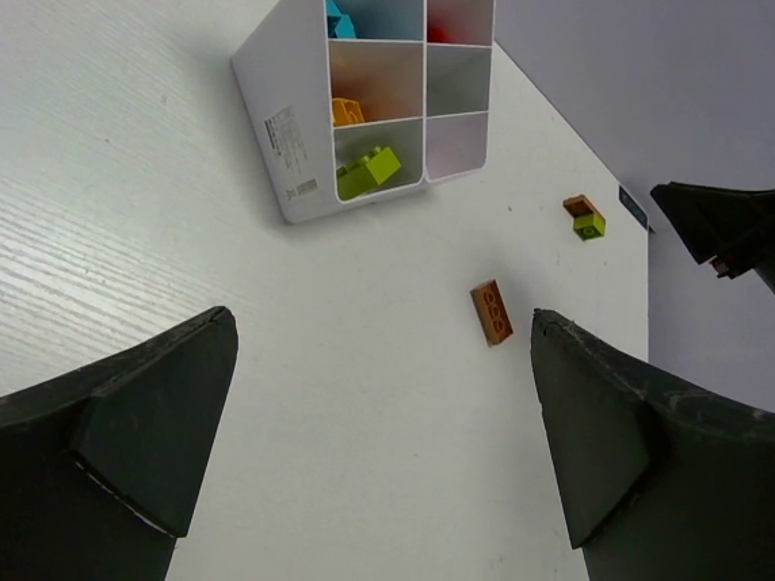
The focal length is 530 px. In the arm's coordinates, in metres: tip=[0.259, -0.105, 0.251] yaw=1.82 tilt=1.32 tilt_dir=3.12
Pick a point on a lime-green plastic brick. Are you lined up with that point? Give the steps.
Lime-green plastic brick: pixel (375, 167)
Going straight down, the gripper lands at: (101, 377)
Error right in the picture ≈ 0.142 m
Error up in the picture ≈ 0.163 m
Picture right, in the arm's axes = (cos(yaw), sin(yaw)) = (cos(1.82), sin(1.82)) = (-0.247, 0.969)
Picture up, in the arm's axes = (-sin(yaw), cos(yaw)) = (-0.969, -0.247)
Move = error right × picture right + error up × picture up = 0.142 × (-0.247, 0.969) + 0.163 × (-0.969, -0.247) = (-0.193, 0.097) m
Target = tip + move = (0.259, -0.105) + (-0.193, 0.097) = (0.066, -0.008) m
Distance to move = √((-0.193)² + 0.097²) = 0.216 m
Lined up (within 0.02 m)? 0.216 ≥ 0.02, so no
